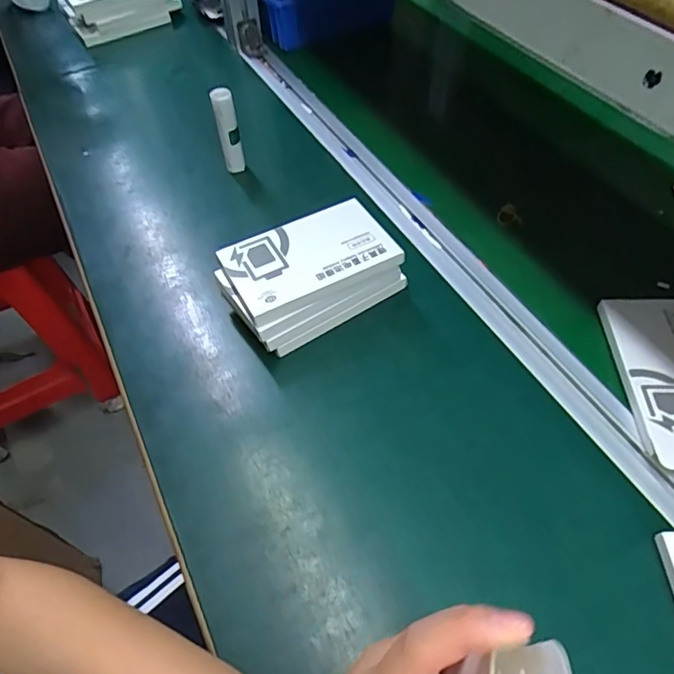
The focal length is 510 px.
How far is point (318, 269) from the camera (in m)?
0.416
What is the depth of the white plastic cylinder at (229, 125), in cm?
55.2
